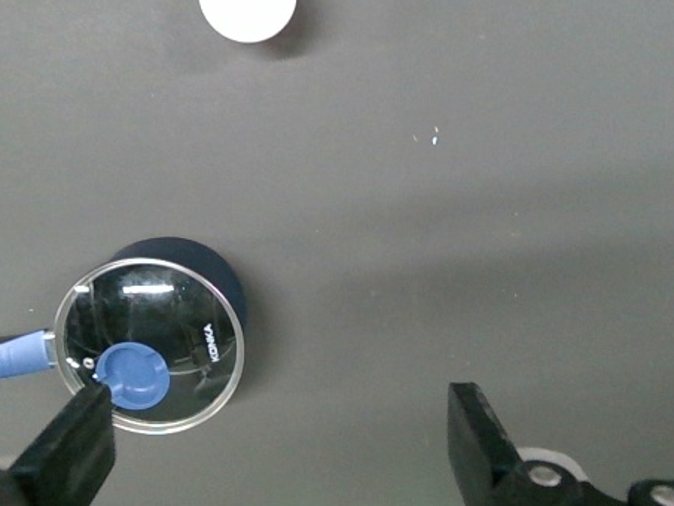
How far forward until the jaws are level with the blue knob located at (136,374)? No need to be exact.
0.29 m.
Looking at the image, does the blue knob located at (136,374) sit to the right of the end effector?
No.
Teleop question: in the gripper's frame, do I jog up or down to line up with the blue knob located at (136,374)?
Down.
